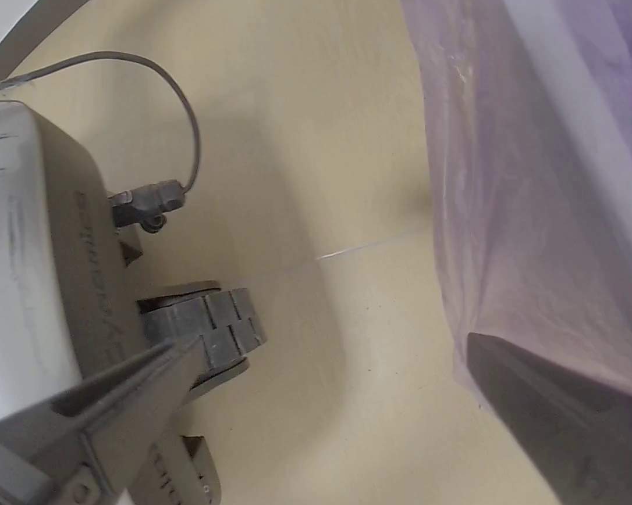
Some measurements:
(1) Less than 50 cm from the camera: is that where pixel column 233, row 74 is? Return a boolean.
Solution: true
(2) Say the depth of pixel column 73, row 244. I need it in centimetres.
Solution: I'd estimate 12.1 cm.
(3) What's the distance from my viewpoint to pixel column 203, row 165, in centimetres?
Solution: Roughly 32.5 cm from the viewpoint.
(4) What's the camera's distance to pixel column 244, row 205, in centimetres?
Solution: 30.9 cm or so.
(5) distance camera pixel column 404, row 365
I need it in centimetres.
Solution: It's 26.6 cm away.
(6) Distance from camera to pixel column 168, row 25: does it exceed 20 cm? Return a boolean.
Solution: true
